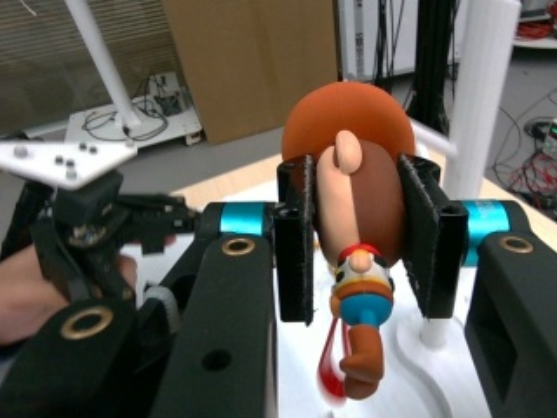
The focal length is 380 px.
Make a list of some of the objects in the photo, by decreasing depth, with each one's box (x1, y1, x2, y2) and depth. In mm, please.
- white pole: [64, 0, 141, 127], 1923 mm
- cardboard box: [164, 0, 338, 145], 1722 mm
- white pole: [442, 0, 520, 200], 160 mm

